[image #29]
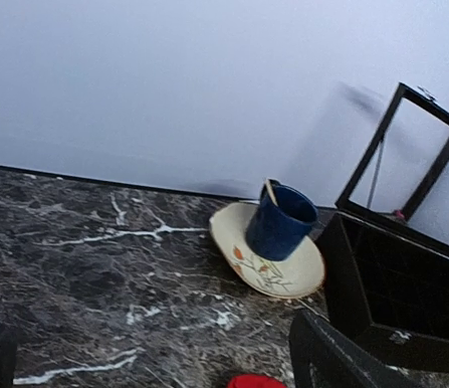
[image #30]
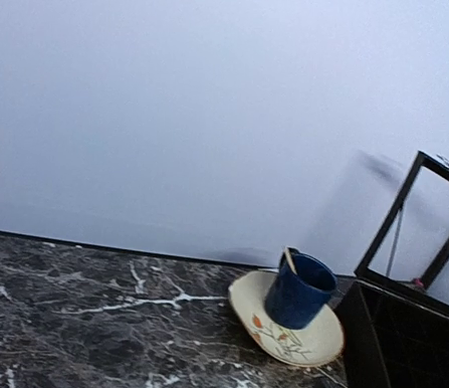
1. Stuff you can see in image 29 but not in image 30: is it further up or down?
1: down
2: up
1
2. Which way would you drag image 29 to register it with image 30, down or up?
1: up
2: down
2
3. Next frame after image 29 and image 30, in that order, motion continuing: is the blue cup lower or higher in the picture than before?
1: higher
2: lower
2
